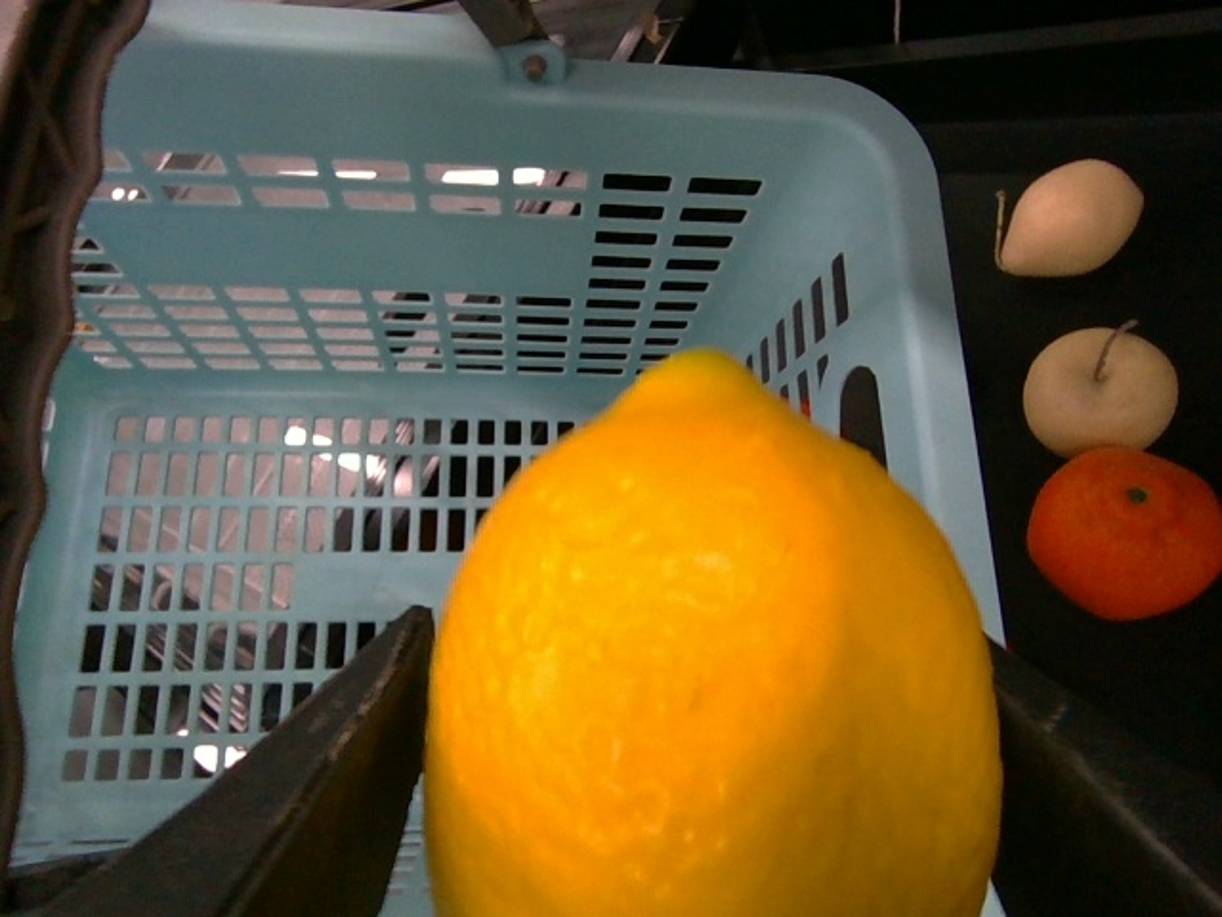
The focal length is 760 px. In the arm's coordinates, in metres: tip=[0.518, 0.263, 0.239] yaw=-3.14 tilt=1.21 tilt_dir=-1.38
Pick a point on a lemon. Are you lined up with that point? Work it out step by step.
Lemon: pixel (716, 652)
Spot straight below the gripper: (670, 638)
Gap right in the image ≈ 0.015 m
Gap up in the image ≈ -0.016 m
Image right, in the arm's axes = (cos(yaw), sin(yaw)) = (cos(-3.14), sin(-3.14)) = (-1.000, -0.002)
Image up, in the arm's axes = (-sin(yaw), cos(yaw)) = (0.002, -1.000)
Move = gap right × image right + gap up × image up = 0.015 × (-1.000, -0.002) + (-0.016) × (0.002, -1.000) = (-0.015, 0.016) m
New position = tip + move = (0.518, 0.263) + (-0.015, 0.016) = (0.503, 0.279) m
Distance to move = √((-0.015)² + 0.016²) = 0.022 m
Lined up (within 0.02 m)? 0.022 ≥ 0.02, so no
